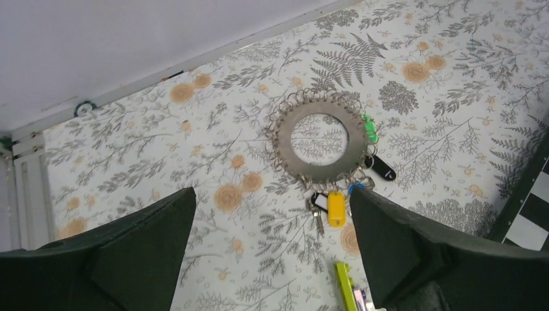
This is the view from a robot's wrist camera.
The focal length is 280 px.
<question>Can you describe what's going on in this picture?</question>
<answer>A dark two-fingered gripper reaches in from the bottom over a pale surface printed with ferns, leafy sprigs and orange-brown spots. Near the middle is a flat grey ring with wire loops around its edge, and small green, black, yellow and blue items are gathered beside it. A yellow-green item lies near the bottom, and part of a black and white pattern shows at the right edge.</answer>
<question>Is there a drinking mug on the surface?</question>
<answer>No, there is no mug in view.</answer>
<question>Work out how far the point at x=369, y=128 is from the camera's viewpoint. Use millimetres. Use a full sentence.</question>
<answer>In camera coordinates, the point at x=369, y=128 has a depth of 414 mm.</answer>
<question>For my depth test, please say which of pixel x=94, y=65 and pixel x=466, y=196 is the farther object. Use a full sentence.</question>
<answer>Of pixel x=94, y=65 and pixel x=466, y=196, the one with the larger depth is pixel x=94, y=65.</answer>
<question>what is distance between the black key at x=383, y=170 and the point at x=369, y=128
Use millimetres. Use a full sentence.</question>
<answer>The direct distance between the black key at x=383, y=170 and the point at x=369, y=128 works out to 66 mm.</answer>
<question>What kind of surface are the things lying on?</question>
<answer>They are lying on a whitish surface printed with grey ferns and leafy sprigs and orange-brown round shapes.</answer>
